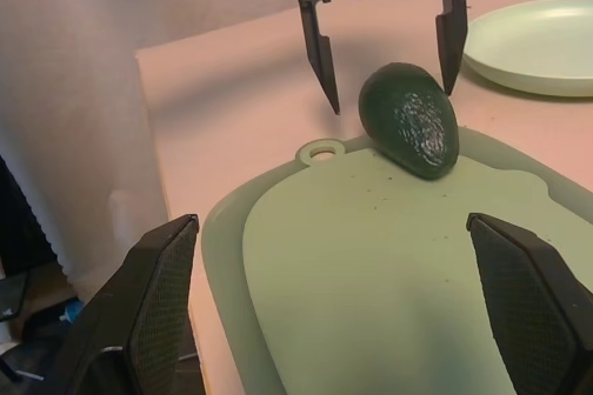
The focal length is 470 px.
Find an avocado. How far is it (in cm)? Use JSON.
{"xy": [407, 114], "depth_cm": 30.9}
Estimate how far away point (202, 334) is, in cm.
24.2
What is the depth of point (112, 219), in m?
1.176
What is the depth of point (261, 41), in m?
0.608
